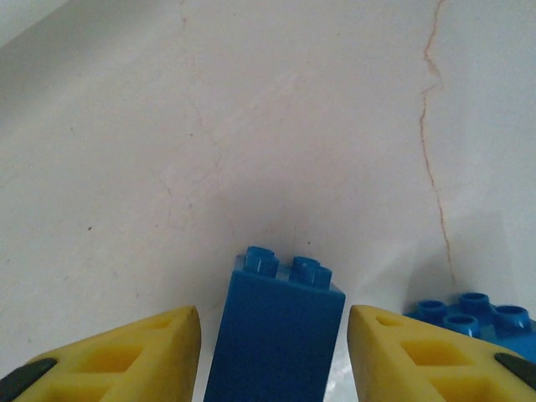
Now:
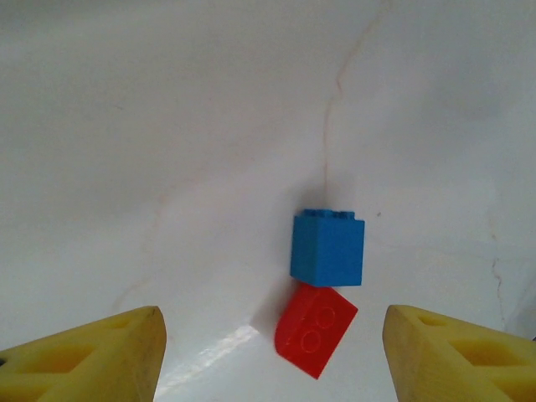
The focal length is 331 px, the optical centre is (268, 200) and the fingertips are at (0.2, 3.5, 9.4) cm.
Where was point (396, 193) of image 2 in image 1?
out of view
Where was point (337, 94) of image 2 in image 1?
[430, 80]
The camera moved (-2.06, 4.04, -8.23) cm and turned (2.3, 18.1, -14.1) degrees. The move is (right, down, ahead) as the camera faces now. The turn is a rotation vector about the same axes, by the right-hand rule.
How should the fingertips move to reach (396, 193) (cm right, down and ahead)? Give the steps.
Match in image 1: out of view, so can't triangulate
Depth ~ 24.2 cm
Right of the camera = (x - centre x) * depth / focal length = (396 - 268) * 24.2 / 331 = 9.4 cm
Down from the camera = (y - centre y) * depth / focal length = (193 - 200) * 24.2 / 331 = -0.5 cm
Offset = (right, down, depth) - fingertips = (9.4, -0.5, 24.2) - (0.2, 3.5, 9.4) = (9.2, -4.0, 14.8) cm
Between the fingers? no
